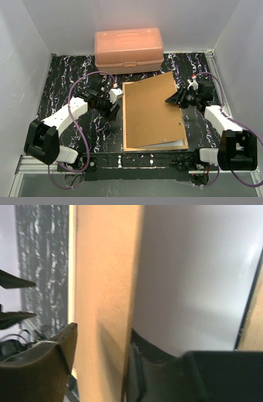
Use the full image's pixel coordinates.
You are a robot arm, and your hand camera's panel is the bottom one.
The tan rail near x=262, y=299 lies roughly 14.3 cm from the fingertips.
